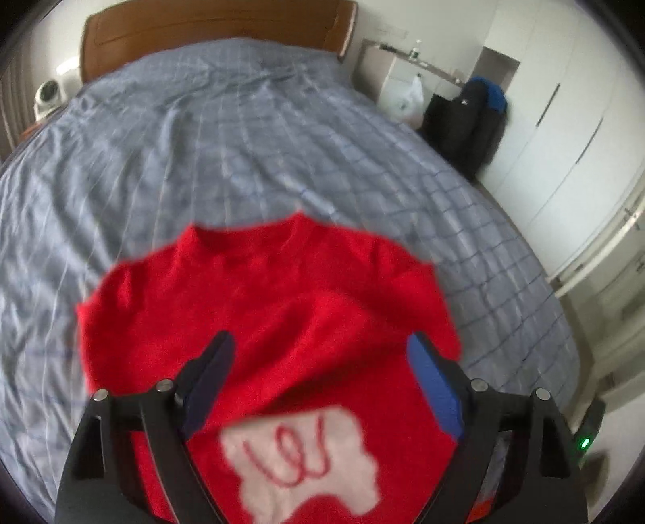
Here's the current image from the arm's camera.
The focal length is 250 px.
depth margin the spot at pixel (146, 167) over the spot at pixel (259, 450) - 16.8 cm
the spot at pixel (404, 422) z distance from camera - 19.2 cm
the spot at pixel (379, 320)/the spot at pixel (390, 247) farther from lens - the spot at pixel (390, 247)
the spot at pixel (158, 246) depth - 25.2 cm
